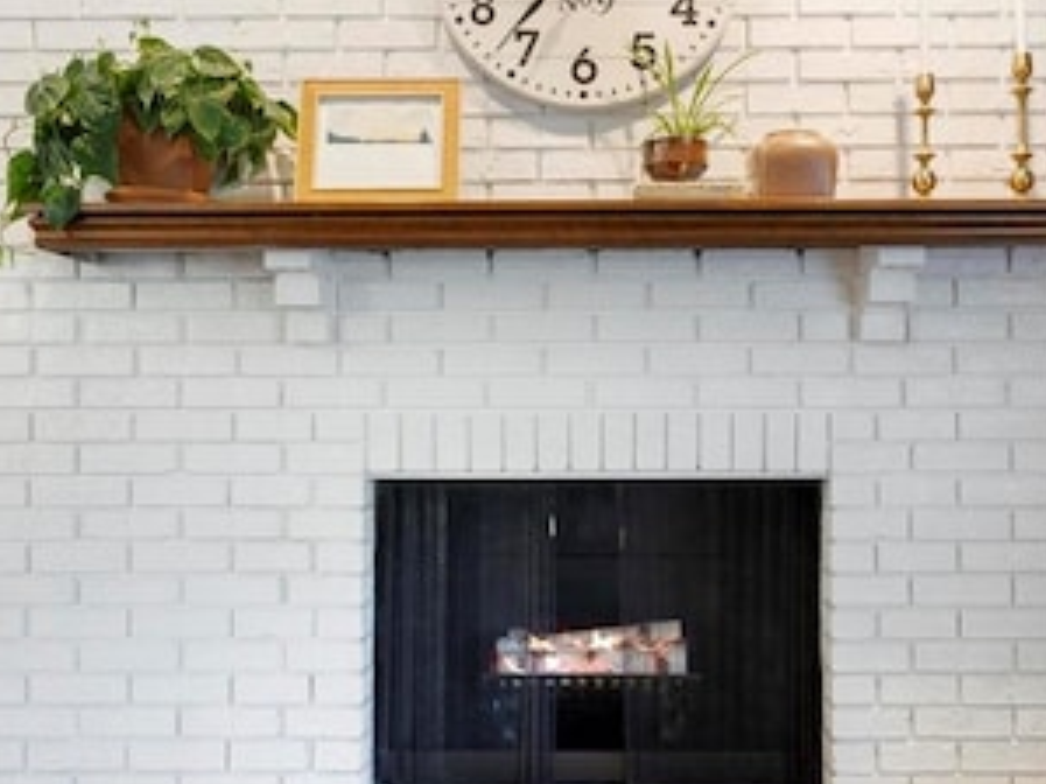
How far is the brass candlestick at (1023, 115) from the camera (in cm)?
254.5
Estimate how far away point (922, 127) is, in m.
2.559
